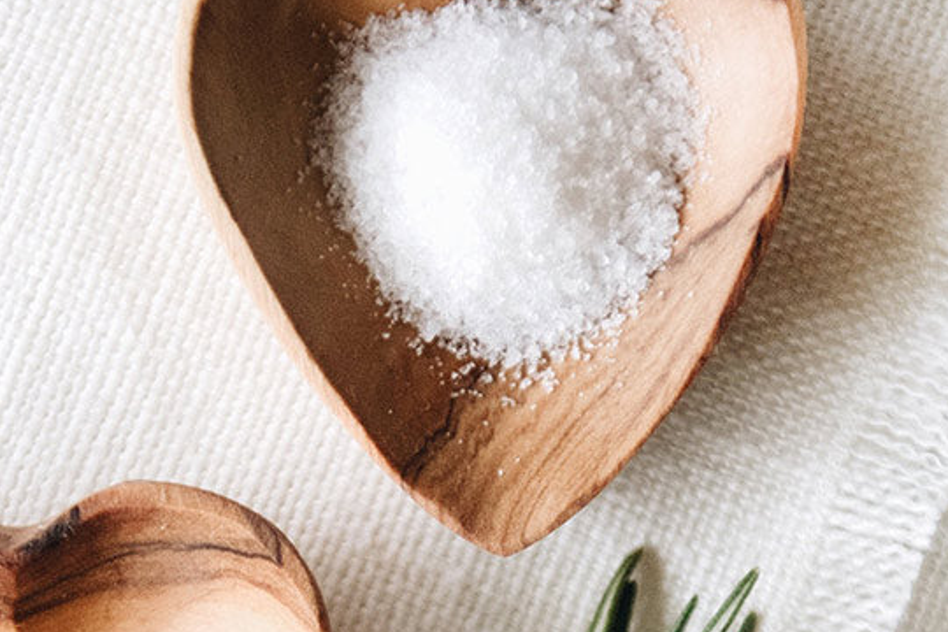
point-to-point distance the pile of coarse salt at 511,162–the point at 246,37:
3.3 centimeters
distance between the point at 746,590 and the point at 292,14:
8.5 centimeters
distance camera to the point at 246,37:
25.7 centimeters
distance camera to the pile of coarse salt at 511,162:
25.4 centimeters
depth at the point at 292,14:
26.0 centimeters
distance camera to the point at 662,497:
27.4 centimeters
